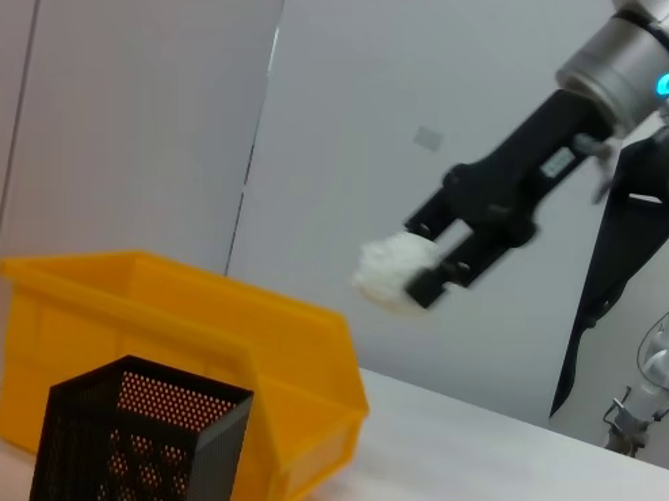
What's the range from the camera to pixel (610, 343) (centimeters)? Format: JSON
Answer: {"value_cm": 251.2}
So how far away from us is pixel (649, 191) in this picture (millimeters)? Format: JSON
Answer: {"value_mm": 2361}
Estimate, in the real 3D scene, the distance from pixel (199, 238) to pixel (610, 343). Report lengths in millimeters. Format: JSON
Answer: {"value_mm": 1930}
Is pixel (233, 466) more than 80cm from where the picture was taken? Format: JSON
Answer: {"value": false}
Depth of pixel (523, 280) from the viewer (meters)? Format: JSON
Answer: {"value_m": 0.882}
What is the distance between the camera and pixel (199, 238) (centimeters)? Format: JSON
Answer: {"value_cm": 87.5}
